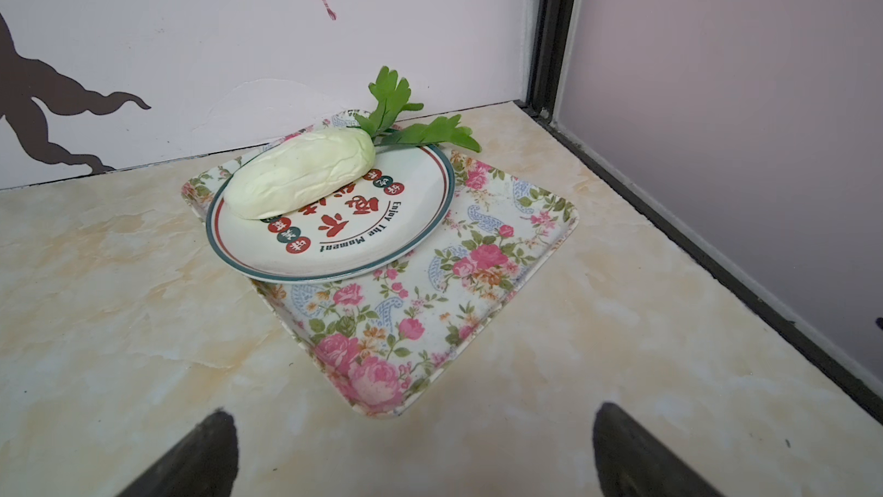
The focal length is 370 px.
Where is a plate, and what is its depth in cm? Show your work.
Location: (342, 236)
Edge pixels: (211, 244), (452, 197)
Size in the image = √((452 - 211)² + (244 - 197)²) = 246 px
True size ≈ 19.0 cm
Distance from the camera = focal length · true size / size in the image = 370 · 19.0 / 246 = 28.6 cm
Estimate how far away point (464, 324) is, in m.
0.237
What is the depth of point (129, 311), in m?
0.264
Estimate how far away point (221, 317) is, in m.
0.255
